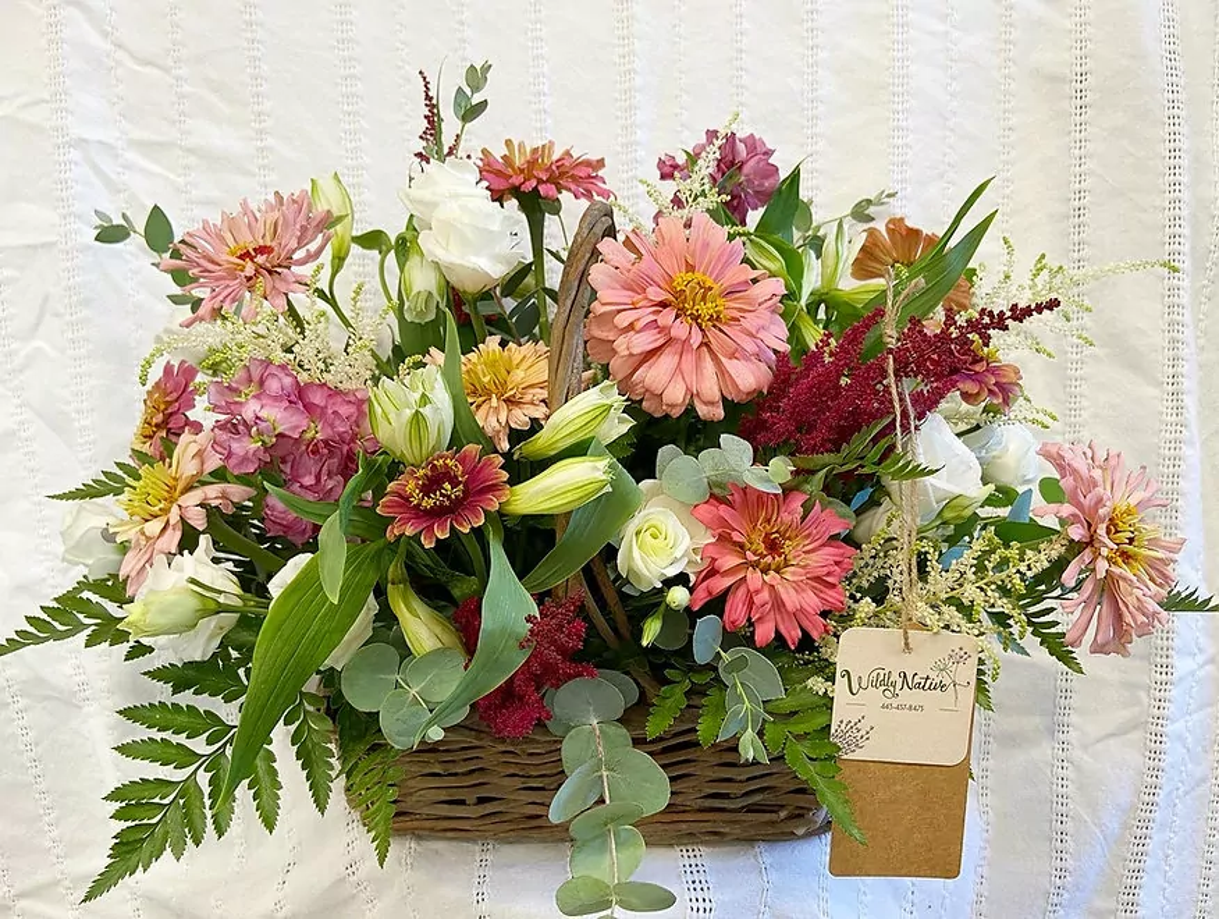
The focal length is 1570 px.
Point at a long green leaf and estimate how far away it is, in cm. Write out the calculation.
Location: (298, 649)
Opposite edges: (226, 797), (365, 543)
Size in pixels = √((365 - 226)² + (797 - 543)²) = 290 px
Actual size ≈ 9.8 cm
Depth = focal length × actual size / size in pixels = 1570 × 9.8 / 290 = 53.1 cm
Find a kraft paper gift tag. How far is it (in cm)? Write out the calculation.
Location: (905, 751)
Opposite edges: (899, 876), (913, 628)
Size in pixels = √((913 - 899)² + (876 - 628)²) = 248 px
Actual size ≈ 9.3 cm
Depth = focal length × actual size / size in pixels = 1570 × 9.3 / 248 = 58.9 cm
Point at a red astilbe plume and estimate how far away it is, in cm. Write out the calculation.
Location: (862, 383)
Opposite edges: (742, 433), (1056, 300)
Size in pixels = √((1056 - 742)² + (433 - 300)²) = 341 px
Actual size ≈ 12.3 cm
Depth = focal length × actual size / size in pixels = 1570 × 12.3 / 341 = 56.6 cm
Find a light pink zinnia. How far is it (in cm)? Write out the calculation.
Location: (1112, 547)
Opposite edges: (1093, 444), (1129, 653)
Size in pixels = √((1129 - 1093)² + (653 - 444)²) = 212 px
Actual size ≈ 7.8 cm
Depth = focal length × actual size / size in pixels = 1570 × 7.8 / 212 = 57.8 cm
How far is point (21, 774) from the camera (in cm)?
78.4
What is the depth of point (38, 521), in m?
0.797
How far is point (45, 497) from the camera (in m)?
0.789
